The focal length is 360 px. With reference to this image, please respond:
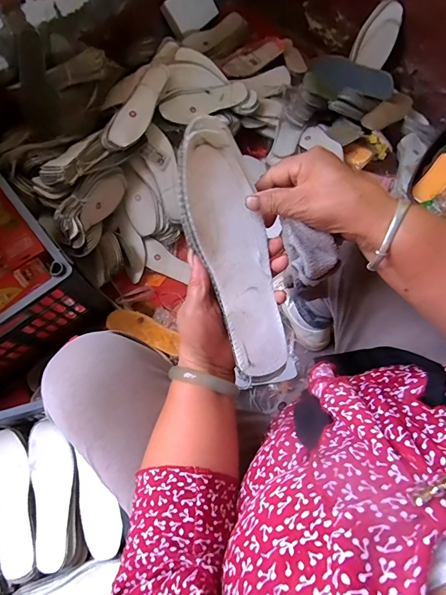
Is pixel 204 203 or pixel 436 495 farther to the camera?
pixel 204 203

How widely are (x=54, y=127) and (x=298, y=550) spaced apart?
1.017 meters

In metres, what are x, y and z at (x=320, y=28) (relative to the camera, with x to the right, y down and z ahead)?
(0.292, -0.793, 1.102)

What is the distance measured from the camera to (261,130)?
38.24 inches

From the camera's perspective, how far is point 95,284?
2.731 feet

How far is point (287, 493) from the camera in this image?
0.759 ft

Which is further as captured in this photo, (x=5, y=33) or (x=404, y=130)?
(x=404, y=130)

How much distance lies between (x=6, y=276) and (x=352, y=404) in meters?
0.834

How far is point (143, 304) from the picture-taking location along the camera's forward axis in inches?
34.19

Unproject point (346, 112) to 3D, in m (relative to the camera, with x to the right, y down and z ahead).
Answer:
(0.295, -0.437, 0.866)

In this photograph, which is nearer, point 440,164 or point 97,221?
point 440,164

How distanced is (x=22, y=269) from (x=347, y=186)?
78.5cm

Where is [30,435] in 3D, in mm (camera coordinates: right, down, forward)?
(-319, 229, 590)

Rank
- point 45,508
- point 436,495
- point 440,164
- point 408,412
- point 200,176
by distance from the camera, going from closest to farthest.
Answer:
point 436,495 < point 408,412 < point 200,176 < point 45,508 < point 440,164

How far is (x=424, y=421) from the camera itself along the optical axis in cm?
24.0

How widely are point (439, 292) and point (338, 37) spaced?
1.100 m

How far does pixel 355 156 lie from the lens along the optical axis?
827mm

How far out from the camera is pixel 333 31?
3.542ft

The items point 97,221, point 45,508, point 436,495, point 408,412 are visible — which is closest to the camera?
point 436,495

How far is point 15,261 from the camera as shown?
0.848 metres

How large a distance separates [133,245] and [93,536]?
60.5cm

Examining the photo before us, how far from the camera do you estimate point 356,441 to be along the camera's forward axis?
0.805ft

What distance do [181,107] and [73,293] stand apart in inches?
20.23
